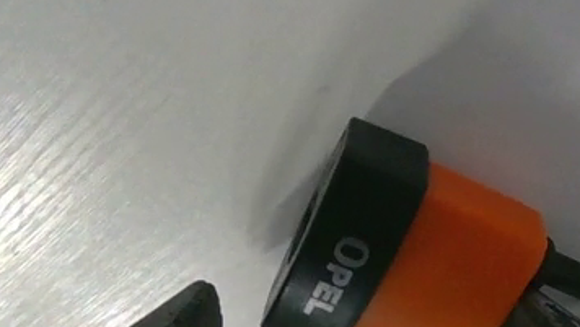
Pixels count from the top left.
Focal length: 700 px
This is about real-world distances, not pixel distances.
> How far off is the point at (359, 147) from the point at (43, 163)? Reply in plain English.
About 7.7 centimetres.
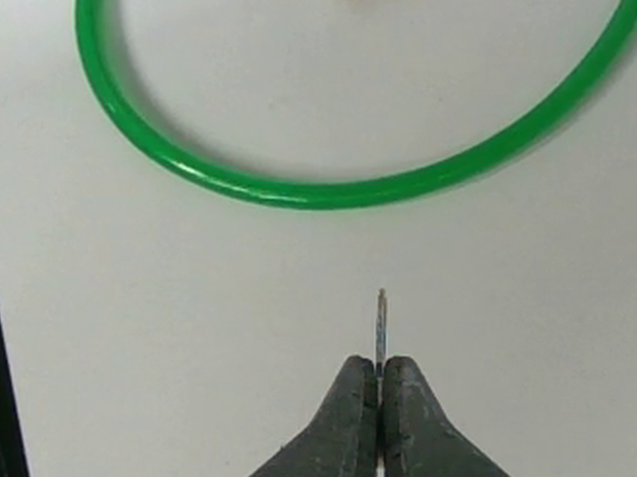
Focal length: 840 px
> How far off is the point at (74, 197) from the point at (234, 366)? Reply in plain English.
About 12.1 centimetres.
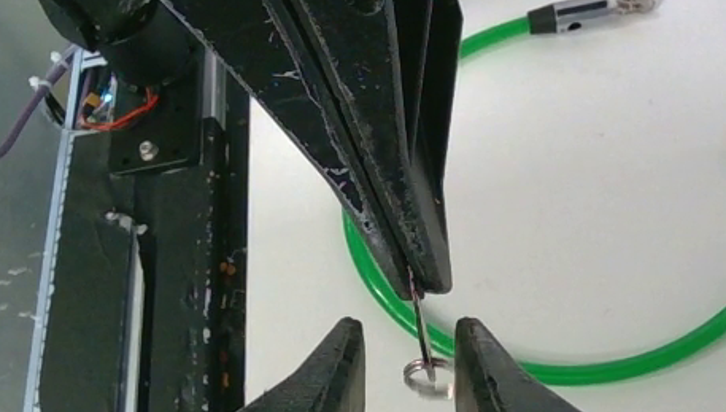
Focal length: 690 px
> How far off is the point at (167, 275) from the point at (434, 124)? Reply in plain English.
About 34.2 centimetres.
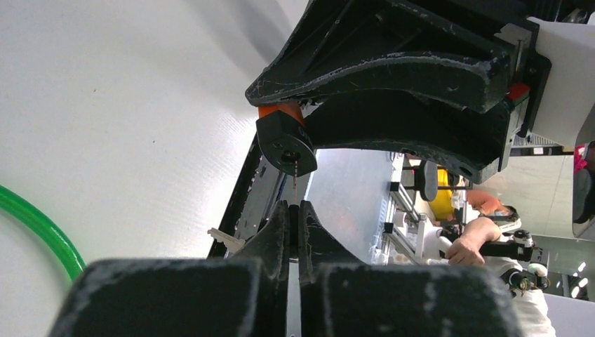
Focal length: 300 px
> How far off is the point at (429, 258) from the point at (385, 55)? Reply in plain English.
About 103.3 centimetres.
